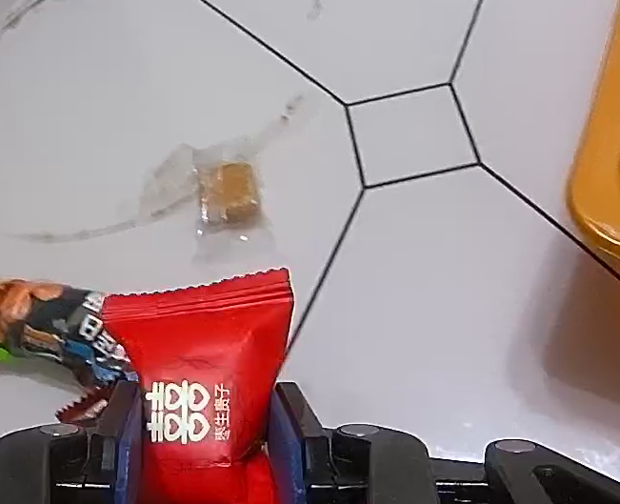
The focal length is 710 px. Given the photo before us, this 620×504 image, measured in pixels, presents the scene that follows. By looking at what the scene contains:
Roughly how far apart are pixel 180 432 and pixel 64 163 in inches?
8.16

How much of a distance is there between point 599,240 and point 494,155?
10.8 cm

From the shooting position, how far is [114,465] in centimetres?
9.6

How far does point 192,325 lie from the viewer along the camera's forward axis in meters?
0.145

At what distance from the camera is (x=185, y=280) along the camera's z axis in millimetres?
256

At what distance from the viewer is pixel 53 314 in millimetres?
225

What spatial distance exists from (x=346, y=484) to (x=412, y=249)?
154 millimetres

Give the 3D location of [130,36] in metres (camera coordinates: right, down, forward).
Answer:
(-0.092, -0.112, 0.349)

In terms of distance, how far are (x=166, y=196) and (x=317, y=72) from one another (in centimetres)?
8.6

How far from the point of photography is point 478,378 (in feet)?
0.704

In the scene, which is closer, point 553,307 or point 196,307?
point 196,307

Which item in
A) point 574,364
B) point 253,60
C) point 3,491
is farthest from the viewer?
point 253,60

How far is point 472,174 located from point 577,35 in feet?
0.303

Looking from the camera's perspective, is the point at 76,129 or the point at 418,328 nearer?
the point at 418,328

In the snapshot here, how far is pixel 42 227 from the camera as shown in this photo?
0.286 metres

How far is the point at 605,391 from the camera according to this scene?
0.203m

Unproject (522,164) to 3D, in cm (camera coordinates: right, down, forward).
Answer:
(7.9, -3.2, 25.5)

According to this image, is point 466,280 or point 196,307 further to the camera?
point 466,280

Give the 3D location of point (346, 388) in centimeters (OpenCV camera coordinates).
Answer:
(1.2, 4.3, 22.1)

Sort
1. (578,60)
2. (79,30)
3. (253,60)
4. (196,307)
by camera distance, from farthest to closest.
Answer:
(79,30) > (253,60) > (578,60) > (196,307)

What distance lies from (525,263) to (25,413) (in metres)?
0.182

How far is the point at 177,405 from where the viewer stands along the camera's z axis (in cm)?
13.4

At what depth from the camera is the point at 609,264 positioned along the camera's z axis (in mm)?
226
